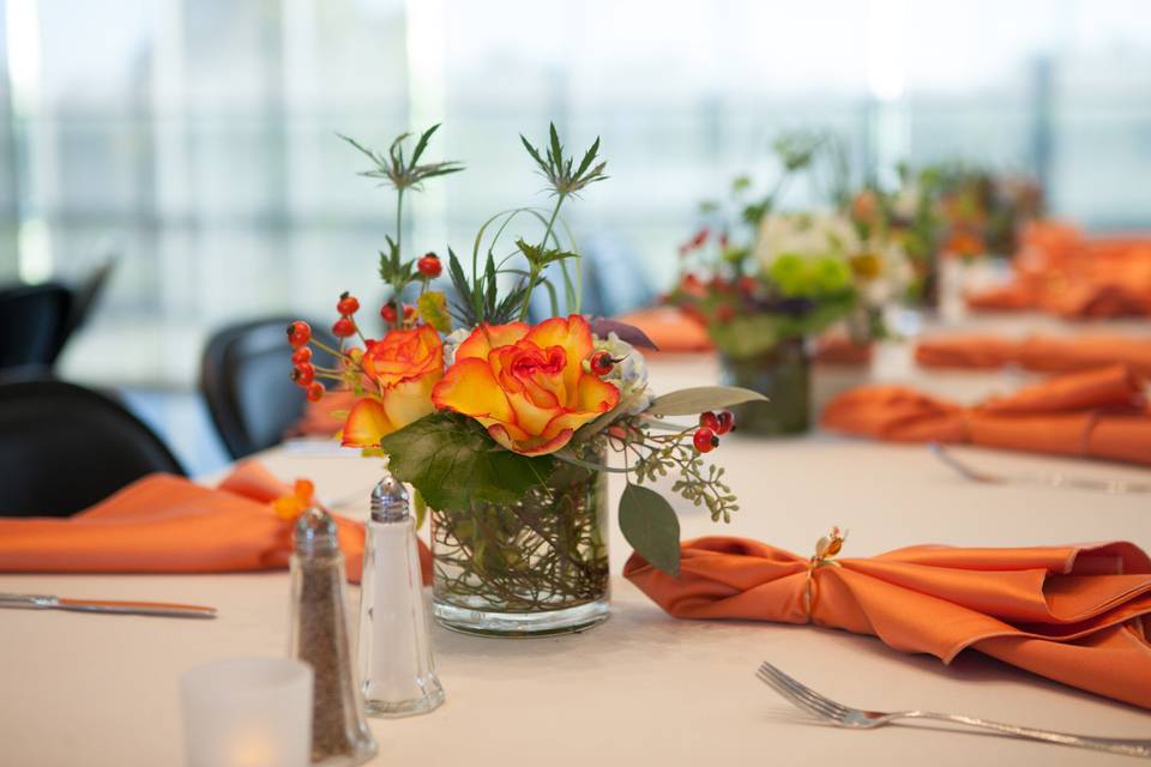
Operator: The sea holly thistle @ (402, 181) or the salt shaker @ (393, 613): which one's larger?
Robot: the salt shaker
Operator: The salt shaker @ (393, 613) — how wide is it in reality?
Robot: around 0.04 m
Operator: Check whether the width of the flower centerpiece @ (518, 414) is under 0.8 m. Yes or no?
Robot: yes
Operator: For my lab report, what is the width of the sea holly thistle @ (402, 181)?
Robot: around 0.07 m
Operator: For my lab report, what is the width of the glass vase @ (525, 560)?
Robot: around 0.13 m
